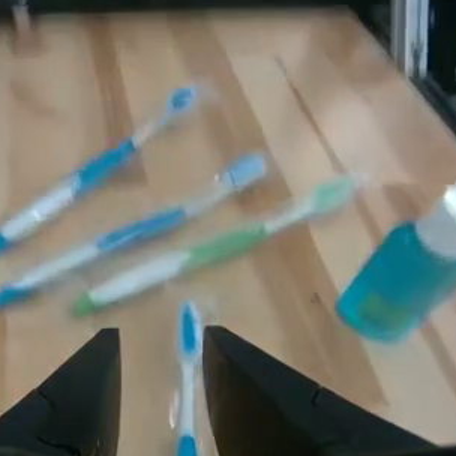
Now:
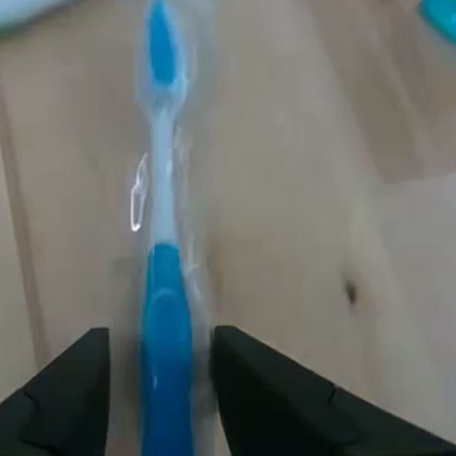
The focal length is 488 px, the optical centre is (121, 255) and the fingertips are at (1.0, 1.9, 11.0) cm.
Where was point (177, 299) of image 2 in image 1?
out of view
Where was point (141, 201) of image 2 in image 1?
[176, 412]
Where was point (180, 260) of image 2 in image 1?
[196, 446]
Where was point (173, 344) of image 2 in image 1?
out of view
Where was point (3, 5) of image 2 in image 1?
[105, 294]
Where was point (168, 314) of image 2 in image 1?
out of view
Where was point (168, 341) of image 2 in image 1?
out of view
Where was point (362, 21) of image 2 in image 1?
[302, 315]
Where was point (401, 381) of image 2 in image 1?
out of view
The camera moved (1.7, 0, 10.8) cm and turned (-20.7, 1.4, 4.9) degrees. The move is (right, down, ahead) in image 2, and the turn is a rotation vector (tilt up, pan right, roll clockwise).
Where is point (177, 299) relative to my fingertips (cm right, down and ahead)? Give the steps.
Same point in image 1: out of view, so can't triangulate
Depth by eye ≈ 11.0 cm
Right of the camera = (x − centre x) × depth / focal length = (177 − 121) × 11.0 / 488 = 1.3 cm
Down from the camera = (y − centre y) × depth / focal length = (299 − 255) × 11.0 / 488 = 1.0 cm
Offset = (right, down, depth) − fingertips = (1.3, 1.0, 11.0) − (1.0, 1.9, 11.0) = (0.3, -0.9, 0.0) cm
Between the fingers? yes
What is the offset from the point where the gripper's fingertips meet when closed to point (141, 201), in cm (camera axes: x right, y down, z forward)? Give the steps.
Same point in image 1: (176, 412)
Lens distortion: small, but the point shifts too little to triangulate reliably
Depth by eye ≈ 12.3 cm
Right of the camera = (x − centre x) × depth / focal length = (141 − 121) × 12.3 / 488 = 0.5 cm
Down from the camera = (y − centre y) × depth / focal length = (201 − 255) × 12.3 / 488 = -1.4 cm
Offset = (right, down, depth) − fingertips = (0.5, -1.4, 12.3) − (1.0, 1.9, 11.0) = (-0.5, -3.3, 1.3) cm
Between the fingers? no
